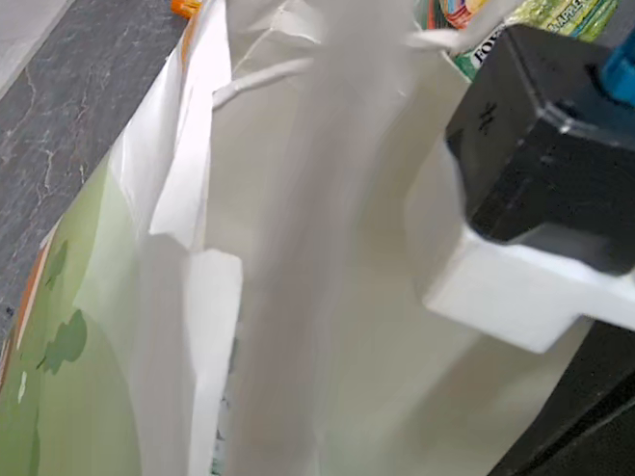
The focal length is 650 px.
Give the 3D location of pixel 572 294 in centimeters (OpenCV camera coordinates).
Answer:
(4.1, 0.8, 12.1)

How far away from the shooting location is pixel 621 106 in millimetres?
111

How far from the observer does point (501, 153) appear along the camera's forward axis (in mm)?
109

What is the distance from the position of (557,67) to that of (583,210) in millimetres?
22

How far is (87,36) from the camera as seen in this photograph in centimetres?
55.8

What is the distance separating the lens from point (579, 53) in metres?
0.116

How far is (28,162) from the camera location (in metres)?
0.506

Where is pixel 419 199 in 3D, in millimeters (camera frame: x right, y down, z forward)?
(19, -8, 134)

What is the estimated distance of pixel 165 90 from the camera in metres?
0.167

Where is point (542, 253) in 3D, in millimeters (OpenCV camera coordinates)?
(36, 2, 118)

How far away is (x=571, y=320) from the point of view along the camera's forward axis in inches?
4.93

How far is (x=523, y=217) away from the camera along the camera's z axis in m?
0.112

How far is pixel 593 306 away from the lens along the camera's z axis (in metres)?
0.123
